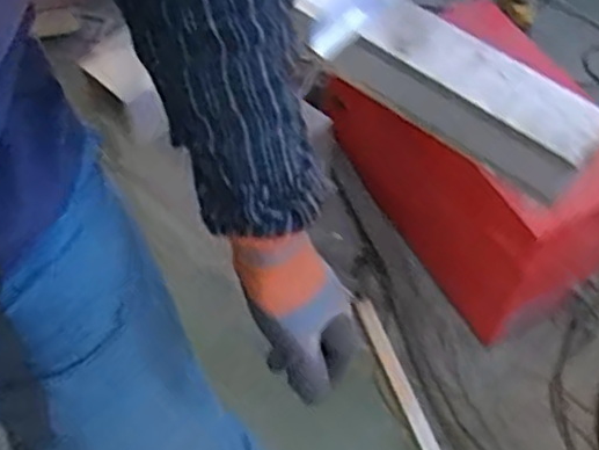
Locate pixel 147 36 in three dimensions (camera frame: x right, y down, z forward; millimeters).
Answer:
(-92, -114, 471)

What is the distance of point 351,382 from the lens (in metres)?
1.235

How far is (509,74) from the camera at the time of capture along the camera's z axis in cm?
94.6

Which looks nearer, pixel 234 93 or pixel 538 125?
pixel 234 93

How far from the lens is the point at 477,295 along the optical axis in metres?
1.333

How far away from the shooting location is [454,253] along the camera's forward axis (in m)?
1.362

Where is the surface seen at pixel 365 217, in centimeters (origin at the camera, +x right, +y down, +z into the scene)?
(11.9, -1.4, 139.4)

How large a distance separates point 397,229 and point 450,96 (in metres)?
0.488

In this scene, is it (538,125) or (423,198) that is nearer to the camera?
(538,125)

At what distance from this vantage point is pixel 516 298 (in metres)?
1.315

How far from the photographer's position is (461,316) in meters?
1.332

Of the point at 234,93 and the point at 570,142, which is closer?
the point at 234,93

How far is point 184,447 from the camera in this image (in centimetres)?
68.8

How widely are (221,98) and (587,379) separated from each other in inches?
39.91

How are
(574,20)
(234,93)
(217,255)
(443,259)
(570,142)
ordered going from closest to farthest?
(234,93) → (570,142) → (217,255) → (443,259) → (574,20)

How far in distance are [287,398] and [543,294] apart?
0.472 metres

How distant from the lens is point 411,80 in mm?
971

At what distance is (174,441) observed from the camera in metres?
0.684

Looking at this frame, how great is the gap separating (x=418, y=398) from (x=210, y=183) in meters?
0.818

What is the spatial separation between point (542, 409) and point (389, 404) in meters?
0.253

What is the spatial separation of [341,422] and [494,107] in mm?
553

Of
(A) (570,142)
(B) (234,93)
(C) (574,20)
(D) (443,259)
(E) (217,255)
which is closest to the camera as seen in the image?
(B) (234,93)

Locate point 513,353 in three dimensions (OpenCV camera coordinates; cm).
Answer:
(36.0, 21.5, 129.6)
